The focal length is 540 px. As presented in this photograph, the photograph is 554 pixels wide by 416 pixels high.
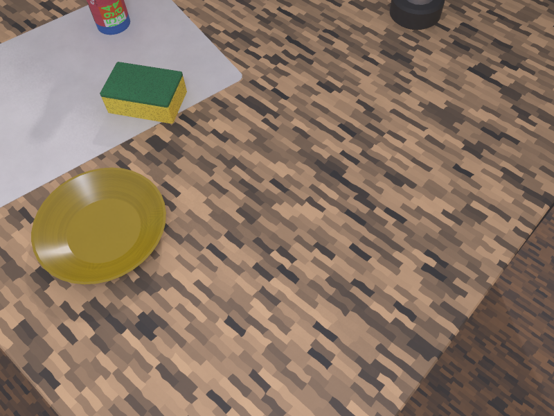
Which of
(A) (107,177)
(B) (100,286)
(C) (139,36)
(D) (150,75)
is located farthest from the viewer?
(C) (139,36)

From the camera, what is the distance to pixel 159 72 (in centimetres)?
71.9

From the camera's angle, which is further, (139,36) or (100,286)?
(139,36)

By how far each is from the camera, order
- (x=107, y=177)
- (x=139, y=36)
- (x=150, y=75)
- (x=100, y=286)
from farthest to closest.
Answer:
(x=139, y=36)
(x=150, y=75)
(x=107, y=177)
(x=100, y=286)

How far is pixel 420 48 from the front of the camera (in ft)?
2.563

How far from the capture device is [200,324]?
0.576 metres

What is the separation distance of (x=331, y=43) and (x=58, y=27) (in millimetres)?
419

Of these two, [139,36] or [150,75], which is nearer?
[150,75]

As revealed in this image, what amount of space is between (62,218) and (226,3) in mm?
429

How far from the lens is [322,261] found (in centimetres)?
61.0

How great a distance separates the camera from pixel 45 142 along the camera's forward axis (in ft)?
2.336

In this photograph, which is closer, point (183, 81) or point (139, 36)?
point (183, 81)

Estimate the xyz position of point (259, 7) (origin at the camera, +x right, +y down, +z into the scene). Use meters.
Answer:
(-0.027, -0.312, 0.840)

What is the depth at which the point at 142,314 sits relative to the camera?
0.584 m

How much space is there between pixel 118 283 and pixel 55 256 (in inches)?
3.08

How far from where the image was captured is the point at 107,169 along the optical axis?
2.162 feet

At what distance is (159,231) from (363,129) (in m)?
0.294

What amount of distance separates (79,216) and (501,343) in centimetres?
120.2

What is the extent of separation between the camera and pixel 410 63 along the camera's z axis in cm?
76.7

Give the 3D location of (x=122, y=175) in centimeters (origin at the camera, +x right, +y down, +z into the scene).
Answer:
(-18.9, -3.9, 65.8)

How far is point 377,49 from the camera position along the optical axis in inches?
30.83

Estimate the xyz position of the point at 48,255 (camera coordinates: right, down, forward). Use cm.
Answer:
(-25.7, 5.3, 60.6)

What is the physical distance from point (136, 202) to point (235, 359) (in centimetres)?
22.7
